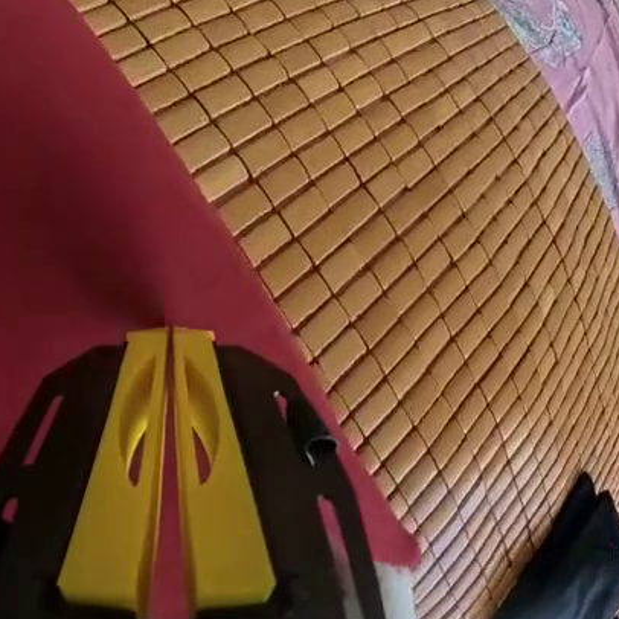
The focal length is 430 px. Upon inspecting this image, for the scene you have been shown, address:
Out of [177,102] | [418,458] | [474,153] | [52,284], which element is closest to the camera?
[52,284]

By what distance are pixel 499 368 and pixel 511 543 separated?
185mm

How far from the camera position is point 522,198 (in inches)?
16.58

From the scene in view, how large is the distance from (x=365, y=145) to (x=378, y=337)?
146 millimetres

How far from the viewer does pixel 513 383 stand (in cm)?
38.5

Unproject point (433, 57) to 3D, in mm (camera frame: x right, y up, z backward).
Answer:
(136, 240, -384)

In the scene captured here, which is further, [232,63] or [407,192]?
[407,192]

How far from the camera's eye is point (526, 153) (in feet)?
1.438

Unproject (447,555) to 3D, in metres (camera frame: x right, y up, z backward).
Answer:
(0.132, -0.204, -0.335)

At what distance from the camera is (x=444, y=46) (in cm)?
39.5

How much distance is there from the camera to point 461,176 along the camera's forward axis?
1.235ft

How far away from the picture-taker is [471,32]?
43.1 centimetres

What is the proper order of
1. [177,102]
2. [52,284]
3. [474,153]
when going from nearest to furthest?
[52,284]
[177,102]
[474,153]

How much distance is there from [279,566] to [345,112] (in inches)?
12.69

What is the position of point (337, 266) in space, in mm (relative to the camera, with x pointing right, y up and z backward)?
(20, 30, -300)

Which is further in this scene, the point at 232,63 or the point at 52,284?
the point at 232,63

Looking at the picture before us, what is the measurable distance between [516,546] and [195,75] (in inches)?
20.10

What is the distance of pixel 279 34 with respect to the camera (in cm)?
29.6

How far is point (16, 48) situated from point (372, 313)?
0.938 feet

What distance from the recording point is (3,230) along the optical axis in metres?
0.172

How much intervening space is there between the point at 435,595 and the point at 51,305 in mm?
381

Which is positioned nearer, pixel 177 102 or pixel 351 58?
pixel 177 102

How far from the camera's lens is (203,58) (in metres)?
0.262
